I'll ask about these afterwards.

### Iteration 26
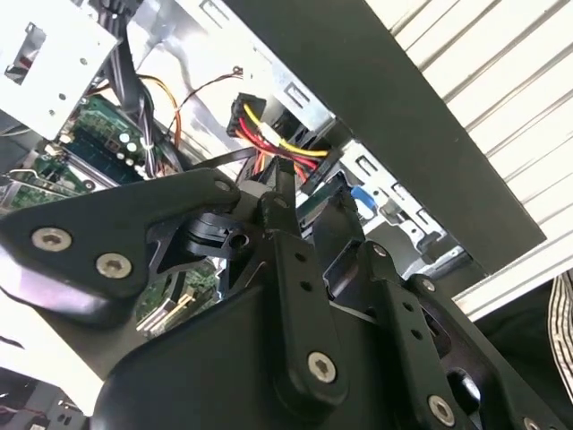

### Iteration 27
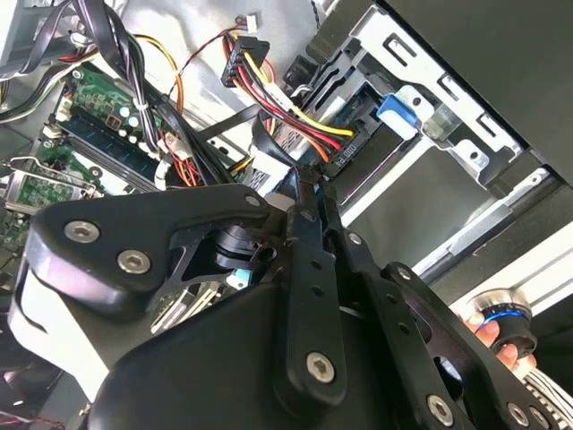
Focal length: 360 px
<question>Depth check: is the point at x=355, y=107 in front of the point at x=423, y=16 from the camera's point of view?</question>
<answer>No</answer>
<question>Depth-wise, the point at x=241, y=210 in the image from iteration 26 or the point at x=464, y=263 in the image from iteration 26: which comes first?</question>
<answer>The point at x=241, y=210 in the image from iteration 26, it seems.</answer>
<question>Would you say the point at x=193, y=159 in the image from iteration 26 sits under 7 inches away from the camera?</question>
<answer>No</answer>
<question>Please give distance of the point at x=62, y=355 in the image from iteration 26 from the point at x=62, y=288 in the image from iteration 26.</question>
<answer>It's about 0.5 inches.</answer>
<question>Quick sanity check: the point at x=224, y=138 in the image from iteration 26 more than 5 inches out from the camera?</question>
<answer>Yes</answer>
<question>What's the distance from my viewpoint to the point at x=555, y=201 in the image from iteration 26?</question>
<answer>Its depth is about 15.1 inches.</answer>
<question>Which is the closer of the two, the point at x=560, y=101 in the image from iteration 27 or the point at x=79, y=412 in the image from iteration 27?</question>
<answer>The point at x=560, y=101 in the image from iteration 27 is in front.</answer>
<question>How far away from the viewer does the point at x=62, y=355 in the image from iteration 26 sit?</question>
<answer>2.4 inches, roughly.</answer>
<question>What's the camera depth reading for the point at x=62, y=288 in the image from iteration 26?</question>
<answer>Its depth is about 2.4 inches.</answer>
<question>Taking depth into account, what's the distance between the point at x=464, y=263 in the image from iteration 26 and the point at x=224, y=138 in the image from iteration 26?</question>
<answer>Somewhere around 9.2 inches.</answer>
